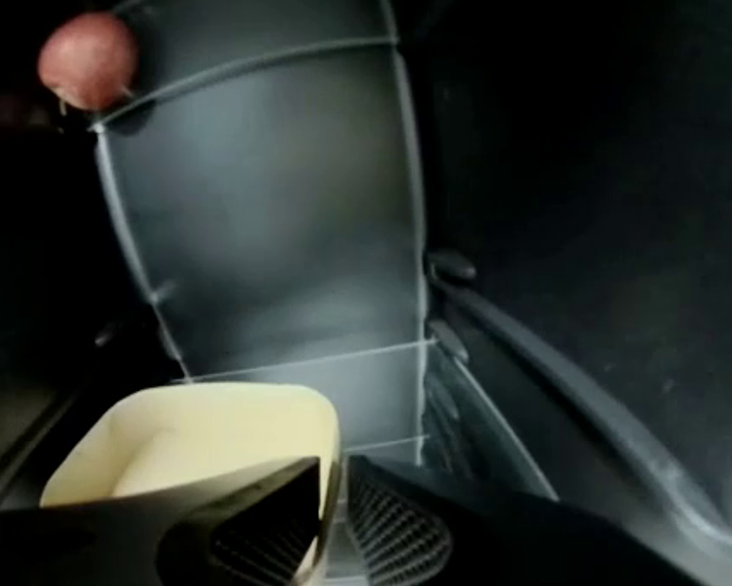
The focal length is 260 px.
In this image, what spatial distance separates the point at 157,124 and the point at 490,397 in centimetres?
34.5

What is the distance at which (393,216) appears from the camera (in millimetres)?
226

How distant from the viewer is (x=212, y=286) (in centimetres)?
22.3

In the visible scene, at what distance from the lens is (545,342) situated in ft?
0.389

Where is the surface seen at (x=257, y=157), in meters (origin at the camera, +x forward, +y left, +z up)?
(0.192, 0.084, 0.113)

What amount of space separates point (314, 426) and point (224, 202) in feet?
0.638

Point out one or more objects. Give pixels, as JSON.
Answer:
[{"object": "wire shelf", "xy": [286, 202]}]

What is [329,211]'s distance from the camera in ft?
0.711

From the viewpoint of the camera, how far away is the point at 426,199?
0.728ft

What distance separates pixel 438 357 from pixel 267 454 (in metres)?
0.182

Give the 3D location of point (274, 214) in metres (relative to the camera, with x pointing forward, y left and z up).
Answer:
(0.212, 0.076, 0.069)

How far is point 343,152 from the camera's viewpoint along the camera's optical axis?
20.4 cm

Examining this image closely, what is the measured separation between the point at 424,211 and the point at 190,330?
25.8 centimetres

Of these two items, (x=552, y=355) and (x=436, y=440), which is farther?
(x=436, y=440)

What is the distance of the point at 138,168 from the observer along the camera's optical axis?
0.175m

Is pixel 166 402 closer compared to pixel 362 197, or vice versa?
pixel 166 402

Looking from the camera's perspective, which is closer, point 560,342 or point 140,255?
point 560,342

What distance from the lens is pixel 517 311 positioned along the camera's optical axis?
13.8 cm
